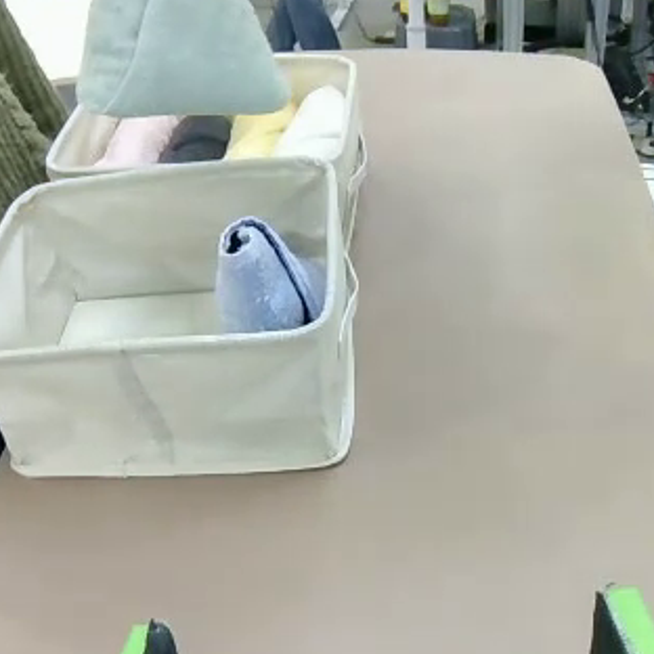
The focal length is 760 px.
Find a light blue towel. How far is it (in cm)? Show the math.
Position in the image: (269, 290)
Edge pixels: (270, 229), (270, 330)
Size in pixels = 330 − 229 = 101 px
True size ≈ 6.6 cm
Depth = focal length × true size ÷ size in pixels = 760 × 6.6 ÷ 101 = 49.7 cm
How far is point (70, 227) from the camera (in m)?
0.67
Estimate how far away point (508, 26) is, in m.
2.11
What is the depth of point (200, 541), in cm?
54.8
